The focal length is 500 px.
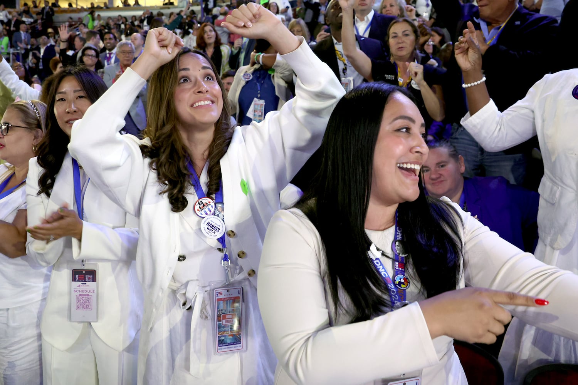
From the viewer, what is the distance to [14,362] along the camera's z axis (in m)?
2.71

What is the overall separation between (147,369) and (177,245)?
51 cm

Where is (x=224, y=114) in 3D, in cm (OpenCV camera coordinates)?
(-28, -34, 221)

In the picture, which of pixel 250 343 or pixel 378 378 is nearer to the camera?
pixel 378 378

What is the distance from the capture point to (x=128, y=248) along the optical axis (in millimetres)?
2148

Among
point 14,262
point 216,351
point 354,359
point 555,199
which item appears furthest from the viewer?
point 14,262

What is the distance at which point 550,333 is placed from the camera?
2.06m

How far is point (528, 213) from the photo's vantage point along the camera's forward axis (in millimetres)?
3049

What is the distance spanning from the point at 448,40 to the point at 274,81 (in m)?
2.40

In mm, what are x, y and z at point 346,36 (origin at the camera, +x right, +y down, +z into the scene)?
(426, -1148, 3686)

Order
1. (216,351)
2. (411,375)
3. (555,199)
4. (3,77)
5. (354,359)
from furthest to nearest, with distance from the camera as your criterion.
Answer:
(3,77)
(555,199)
(216,351)
(411,375)
(354,359)

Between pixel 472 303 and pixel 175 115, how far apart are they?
55.3 inches

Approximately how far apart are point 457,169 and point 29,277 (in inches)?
102

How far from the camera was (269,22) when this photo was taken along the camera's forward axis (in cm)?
186

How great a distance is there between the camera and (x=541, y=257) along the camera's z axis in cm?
235

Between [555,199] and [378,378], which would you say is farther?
[555,199]

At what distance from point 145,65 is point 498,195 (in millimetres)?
2184

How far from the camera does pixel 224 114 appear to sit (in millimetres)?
2207

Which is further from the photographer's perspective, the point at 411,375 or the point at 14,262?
the point at 14,262

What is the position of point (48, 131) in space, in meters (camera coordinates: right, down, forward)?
(-1.21, -0.31, 2.52)

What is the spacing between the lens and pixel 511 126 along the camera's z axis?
2465 millimetres

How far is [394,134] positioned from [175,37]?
3.25ft

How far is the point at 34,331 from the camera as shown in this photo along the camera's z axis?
275cm
